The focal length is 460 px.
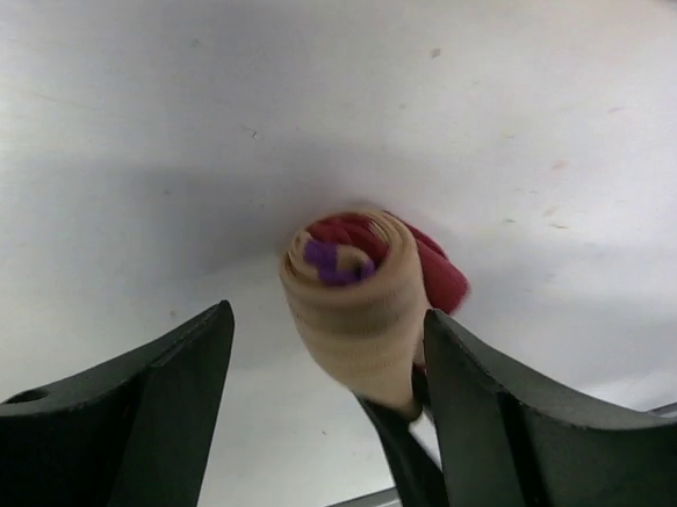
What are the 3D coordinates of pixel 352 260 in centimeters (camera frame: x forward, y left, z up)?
(15.9, -0.5, -0.2)

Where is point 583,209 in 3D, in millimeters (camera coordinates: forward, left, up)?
(264, -144, 26)

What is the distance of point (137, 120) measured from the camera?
0.142 meters

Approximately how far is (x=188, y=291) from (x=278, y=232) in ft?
0.137

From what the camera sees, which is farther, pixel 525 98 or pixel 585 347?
pixel 585 347

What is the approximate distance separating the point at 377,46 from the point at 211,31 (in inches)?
2.29

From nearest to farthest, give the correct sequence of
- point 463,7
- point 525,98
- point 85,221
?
1. point 85,221
2. point 463,7
3. point 525,98

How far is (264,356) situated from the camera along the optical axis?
21.2cm

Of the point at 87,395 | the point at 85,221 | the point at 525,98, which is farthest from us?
the point at 525,98

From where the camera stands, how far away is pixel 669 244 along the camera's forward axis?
1.087 ft

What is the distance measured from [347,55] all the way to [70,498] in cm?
14.7

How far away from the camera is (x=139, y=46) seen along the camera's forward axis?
132 mm

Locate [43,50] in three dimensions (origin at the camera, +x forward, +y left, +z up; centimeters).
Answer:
(12.4, 8.0, 5.5)

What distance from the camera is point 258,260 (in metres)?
0.185

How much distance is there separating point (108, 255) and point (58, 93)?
2.14 inches

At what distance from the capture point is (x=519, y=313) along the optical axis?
0.947ft

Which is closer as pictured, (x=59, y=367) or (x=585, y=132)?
(x=59, y=367)

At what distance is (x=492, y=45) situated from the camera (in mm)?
183

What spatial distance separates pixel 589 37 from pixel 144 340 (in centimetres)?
23.3

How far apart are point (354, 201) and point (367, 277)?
0.157 feet

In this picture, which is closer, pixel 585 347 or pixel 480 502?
pixel 480 502

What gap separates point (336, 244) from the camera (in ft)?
0.544

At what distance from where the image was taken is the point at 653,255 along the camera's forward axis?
32.9 centimetres
